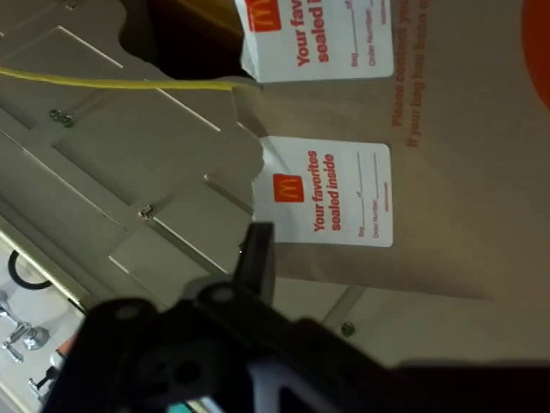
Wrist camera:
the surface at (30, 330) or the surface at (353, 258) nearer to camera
The surface at (353, 258)
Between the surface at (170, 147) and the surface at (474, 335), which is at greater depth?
The surface at (170, 147)
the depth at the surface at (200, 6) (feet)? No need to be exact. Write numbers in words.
Six feet
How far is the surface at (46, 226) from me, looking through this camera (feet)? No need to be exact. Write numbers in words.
Four feet
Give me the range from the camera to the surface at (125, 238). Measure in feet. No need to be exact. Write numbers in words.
Four feet
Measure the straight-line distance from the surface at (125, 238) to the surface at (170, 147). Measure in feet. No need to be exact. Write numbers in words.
One foot
